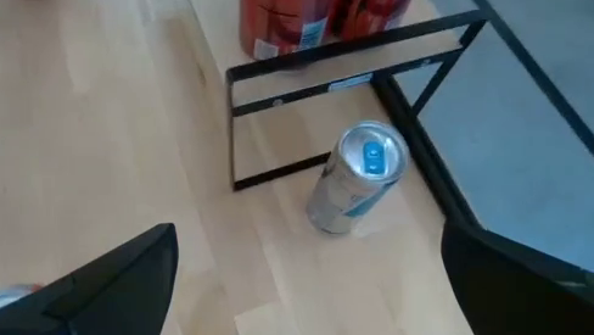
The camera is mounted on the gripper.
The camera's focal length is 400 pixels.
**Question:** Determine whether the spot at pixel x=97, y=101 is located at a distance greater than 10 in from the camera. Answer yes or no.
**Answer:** yes

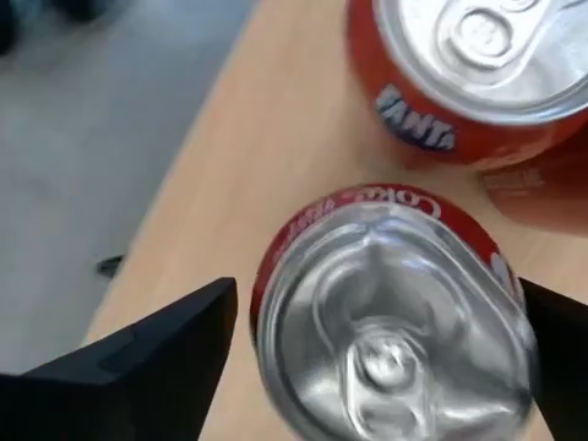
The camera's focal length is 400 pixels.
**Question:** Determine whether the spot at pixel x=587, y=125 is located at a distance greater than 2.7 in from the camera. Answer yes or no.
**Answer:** yes

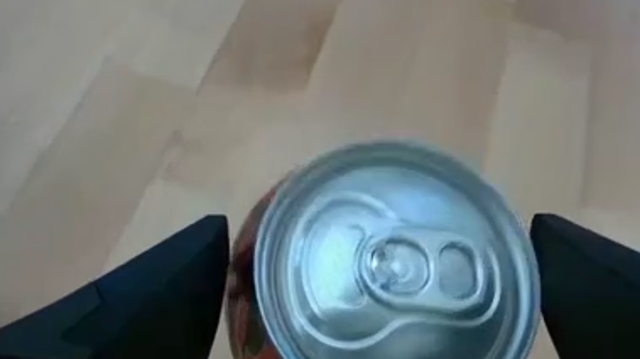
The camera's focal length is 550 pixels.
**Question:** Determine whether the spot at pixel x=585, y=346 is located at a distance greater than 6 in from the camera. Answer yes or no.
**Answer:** no

